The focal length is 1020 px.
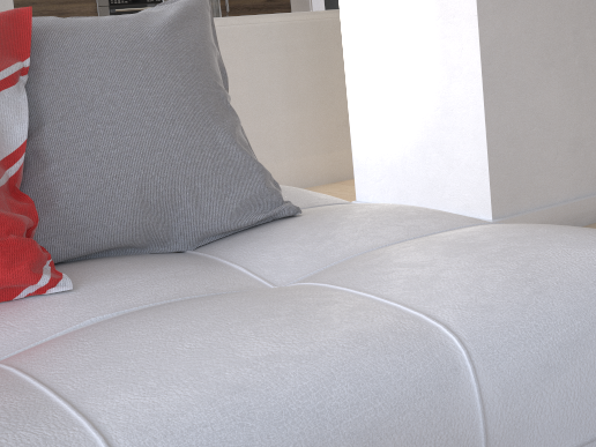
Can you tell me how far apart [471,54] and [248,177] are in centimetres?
169

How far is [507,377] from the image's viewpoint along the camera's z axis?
1.18m

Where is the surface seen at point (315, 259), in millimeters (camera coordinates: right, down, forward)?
(28, 54, 1561)

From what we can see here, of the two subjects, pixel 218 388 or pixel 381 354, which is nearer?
pixel 218 388

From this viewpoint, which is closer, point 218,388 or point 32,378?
point 218,388

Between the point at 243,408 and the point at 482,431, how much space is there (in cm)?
30

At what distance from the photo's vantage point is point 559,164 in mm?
3448

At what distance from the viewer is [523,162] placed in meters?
3.35

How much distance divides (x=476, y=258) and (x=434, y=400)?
1.02 ft

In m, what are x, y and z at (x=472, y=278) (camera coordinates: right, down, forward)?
(0.22, 0.07, 1.30)

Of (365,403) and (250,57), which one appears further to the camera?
(250,57)

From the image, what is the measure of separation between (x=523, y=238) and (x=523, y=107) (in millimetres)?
1963

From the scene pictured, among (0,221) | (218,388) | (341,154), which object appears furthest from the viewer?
(341,154)

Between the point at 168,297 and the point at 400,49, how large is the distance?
229 centimetres

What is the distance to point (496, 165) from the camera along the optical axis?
3.28m

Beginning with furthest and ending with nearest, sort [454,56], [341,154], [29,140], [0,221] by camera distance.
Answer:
[341,154], [454,56], [29,140], [0,221]

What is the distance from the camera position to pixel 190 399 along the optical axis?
3.37 ft

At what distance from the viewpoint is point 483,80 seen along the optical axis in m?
3.22

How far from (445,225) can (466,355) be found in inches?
21.6

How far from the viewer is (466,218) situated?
1.74 metres

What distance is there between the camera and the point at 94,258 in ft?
5.37

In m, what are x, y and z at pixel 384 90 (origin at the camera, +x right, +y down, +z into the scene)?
(0.31, -0.48, 3.65)

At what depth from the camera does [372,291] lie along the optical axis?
131 cm
